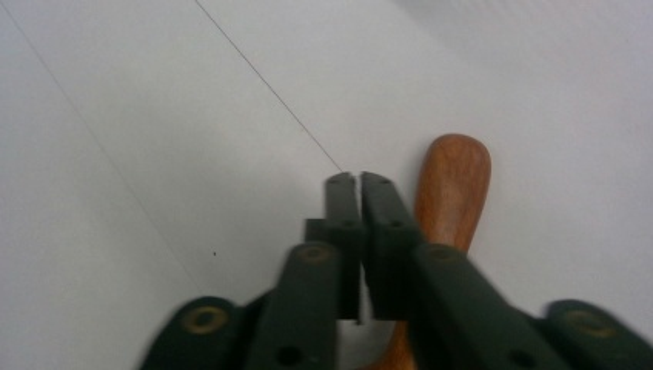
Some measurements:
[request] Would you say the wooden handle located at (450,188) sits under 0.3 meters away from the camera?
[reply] yep
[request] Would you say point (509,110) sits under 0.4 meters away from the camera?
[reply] yep
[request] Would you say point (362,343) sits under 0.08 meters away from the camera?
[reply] nope
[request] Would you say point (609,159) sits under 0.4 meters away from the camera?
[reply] yep
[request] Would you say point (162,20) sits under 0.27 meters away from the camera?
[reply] yep
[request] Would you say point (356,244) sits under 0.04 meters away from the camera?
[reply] nope
